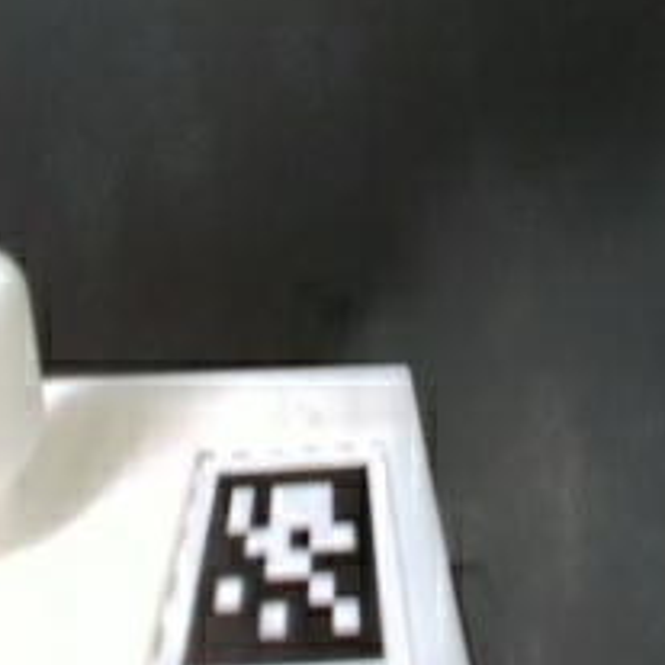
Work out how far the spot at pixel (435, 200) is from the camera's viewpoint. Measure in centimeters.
10.7 cm from the camera.
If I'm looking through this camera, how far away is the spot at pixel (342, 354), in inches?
It's roughly 4.5 in from the lens.
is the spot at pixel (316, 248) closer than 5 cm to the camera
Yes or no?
No.
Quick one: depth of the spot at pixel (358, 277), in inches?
About 4.4 in from the camera.
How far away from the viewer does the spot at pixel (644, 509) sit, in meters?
0.117 m from the camera.
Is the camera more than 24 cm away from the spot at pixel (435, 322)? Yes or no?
No.
